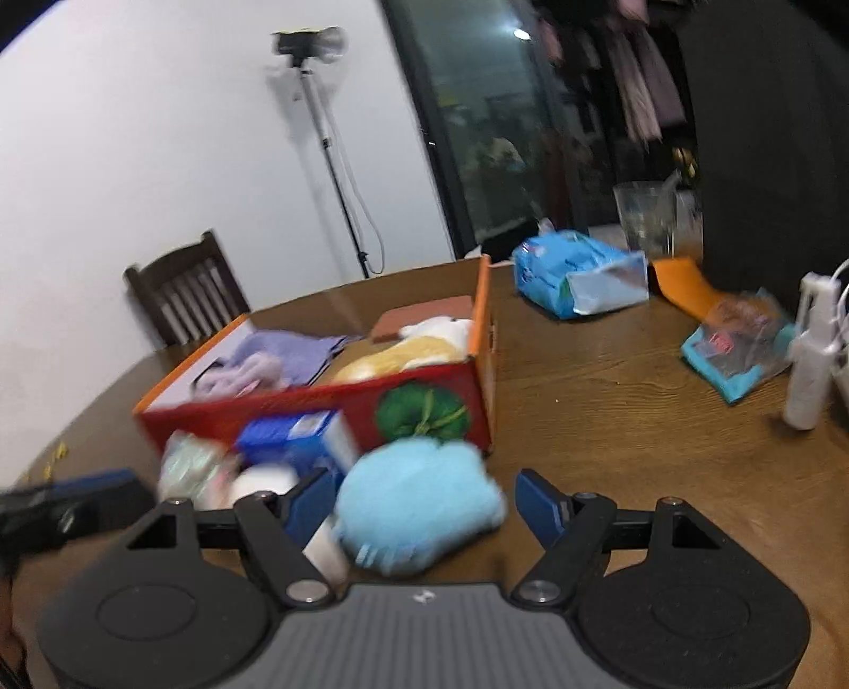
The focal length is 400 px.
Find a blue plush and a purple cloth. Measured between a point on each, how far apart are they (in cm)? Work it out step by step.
Blue plush: pixel (414, 498), depth ~ 18.3 cm
Purple cloth: pixel (305, 355), depth ~ 42.0 cm
Offset in the image plane ~ 15.3 cm
Depth offset = 42.0 - 18.3 = 23.7 cm
Total distance = sqrt(offset in the image plane**2 + depth offset**2) = sqrt(15.3**2 + 23.7**2) = 28.2 cm
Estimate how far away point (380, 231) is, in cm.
176.2
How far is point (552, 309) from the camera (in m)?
0.379
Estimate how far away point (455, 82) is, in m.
1.434
